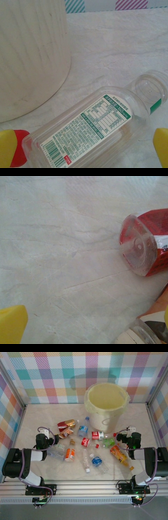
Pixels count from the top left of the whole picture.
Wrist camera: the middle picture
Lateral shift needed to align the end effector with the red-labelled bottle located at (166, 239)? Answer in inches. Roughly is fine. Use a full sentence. The sideways correction needed to align the end effector with the red-labelled bottle located at (166, 239) is 3 inches to the right.
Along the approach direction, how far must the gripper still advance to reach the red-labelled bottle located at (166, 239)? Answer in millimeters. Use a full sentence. Looking down the gripper's axis, the fingertips are behind the red-labelled bottle located at (166, 239) by 58 millimeters.
